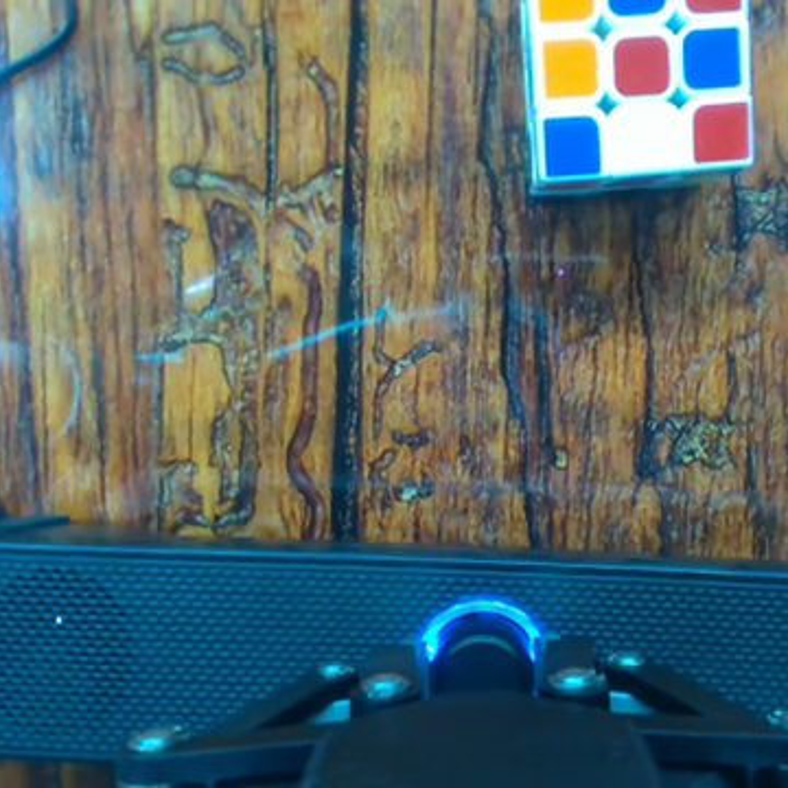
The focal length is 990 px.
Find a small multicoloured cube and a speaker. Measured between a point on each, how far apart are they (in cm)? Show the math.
Small multicoloured cube: at (638, 90), depth: about 25.2 cm
Speaker: at (88, 633), depth: about 26.3 cm
Gap in the image plane: about 20.1 cm
Depth gap = 26.3 - 25.2 = 1.1 cm
Total distance = sqrt(gap in the image plane^2 + depth gap^2) = sqrt(20.1^2 + 1.1^2) = 20.1 cm
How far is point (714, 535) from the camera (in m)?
0.322
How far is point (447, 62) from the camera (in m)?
0.306
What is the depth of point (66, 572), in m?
0.262
